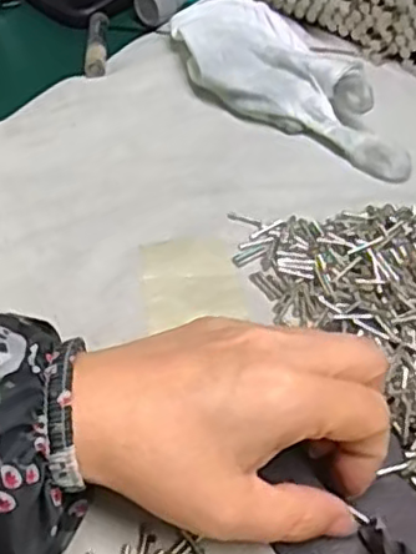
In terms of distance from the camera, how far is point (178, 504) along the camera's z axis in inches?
9.75

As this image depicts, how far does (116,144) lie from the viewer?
42.5 centimetres

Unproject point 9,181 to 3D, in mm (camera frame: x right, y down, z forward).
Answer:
(-106, -51, 399)

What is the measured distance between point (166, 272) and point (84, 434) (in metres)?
0.13

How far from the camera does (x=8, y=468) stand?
23.9 cm

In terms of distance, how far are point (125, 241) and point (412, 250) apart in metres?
0.14

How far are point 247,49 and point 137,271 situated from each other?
164 mm

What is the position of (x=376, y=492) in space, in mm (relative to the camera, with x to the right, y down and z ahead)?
(63, 81, 296)

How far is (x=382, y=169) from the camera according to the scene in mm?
403

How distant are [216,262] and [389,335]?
87mm

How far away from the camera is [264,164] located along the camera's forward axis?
412 mm

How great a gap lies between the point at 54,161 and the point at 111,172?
0.106 feet

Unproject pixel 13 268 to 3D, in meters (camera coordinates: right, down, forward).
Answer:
(-0.096, -0.004, 0.365)

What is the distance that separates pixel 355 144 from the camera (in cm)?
40.9

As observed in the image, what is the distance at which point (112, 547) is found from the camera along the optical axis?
0.907ft

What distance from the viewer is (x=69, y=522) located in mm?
278

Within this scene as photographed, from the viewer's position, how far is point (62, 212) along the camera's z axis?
38.5cm
